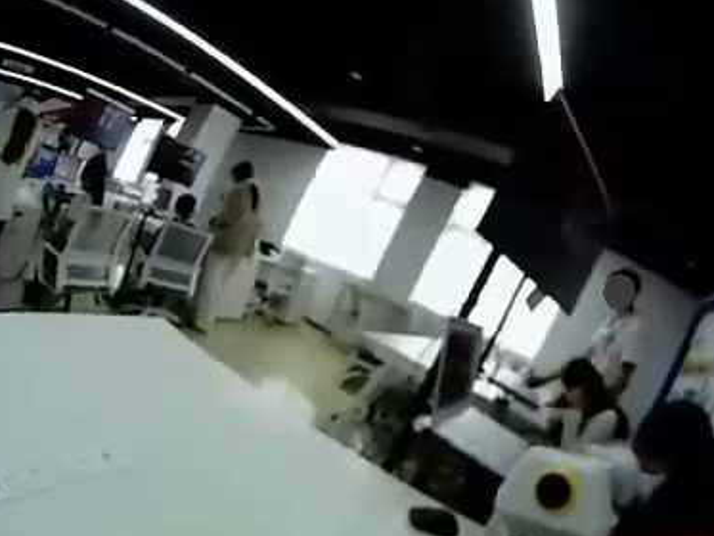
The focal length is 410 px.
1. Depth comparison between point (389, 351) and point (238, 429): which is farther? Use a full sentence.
From the camera's viewpoint, the farther of point (389, 351) and point (238, 429) is point (389, 351).
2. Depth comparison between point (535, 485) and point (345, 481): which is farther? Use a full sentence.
From the camera's viewpoint, the farther of point (535, 485) and point (345, 481) is point (345, 481).
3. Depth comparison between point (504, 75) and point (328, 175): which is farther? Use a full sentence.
From the camera's viewpoint, the farther of point (504, 75) and point (328, 175) is point (328, 175).
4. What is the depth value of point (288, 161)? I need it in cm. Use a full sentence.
Measured from the camera, point (288, 161) is 610 cm away.
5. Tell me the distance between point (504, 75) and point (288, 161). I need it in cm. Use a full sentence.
A straight line from point (504, 75) to point (288, 161) would be 387 cm long.
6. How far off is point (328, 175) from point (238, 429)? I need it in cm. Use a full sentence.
distance from point (238, 429) to point (328, 175) is roughly 530 cm
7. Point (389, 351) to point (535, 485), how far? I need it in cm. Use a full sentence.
The straight-line distance between point (389, 351) and point (535, 485) is 204 cm.
